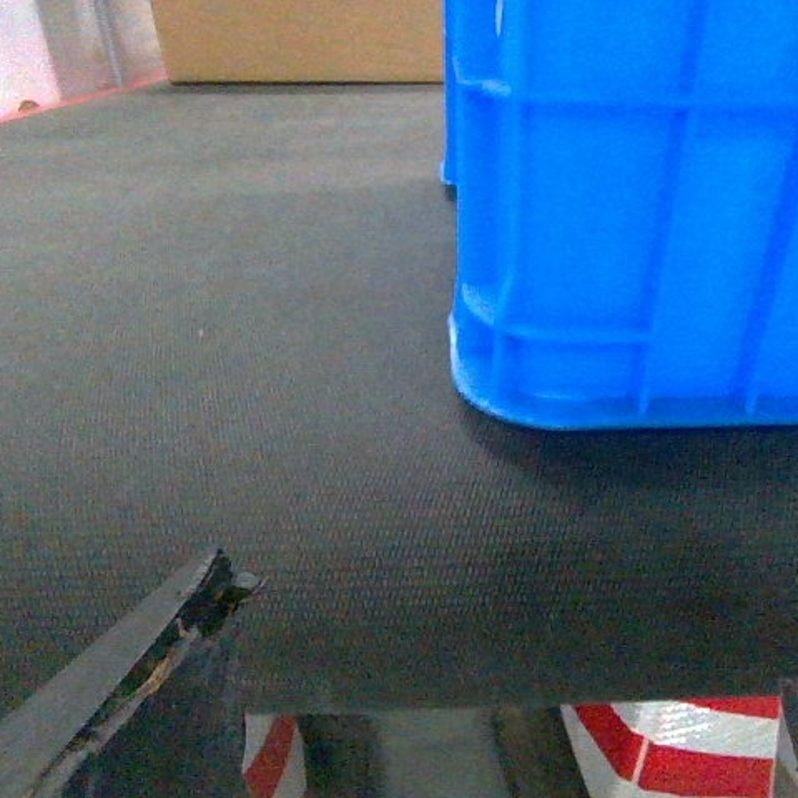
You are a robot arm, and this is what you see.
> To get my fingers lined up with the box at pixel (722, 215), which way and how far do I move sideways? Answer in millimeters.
right 58
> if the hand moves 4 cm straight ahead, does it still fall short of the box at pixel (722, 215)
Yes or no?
yes
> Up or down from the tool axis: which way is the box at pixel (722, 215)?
up
